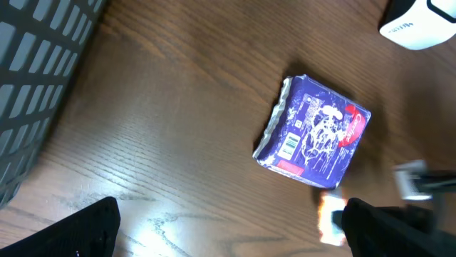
(1) I need the distance from the fingertips to the barcode @ (288, 147).
Solution: Right now, the barcode @ (288, 147) is 216 mm from the gripper tips.
(2) how far forward must the claw go to be level with the purple foil packet
Solution: The along-axis distance from the fingertips to the purple foil packet works out to 202 mm.
(3) Which way, and how far, should the hand shift sideways to be centered on the purple foil packet?
Solution: The horizontal offset in the image from the tool tip to the purple foil packet is 114 mm to the right.
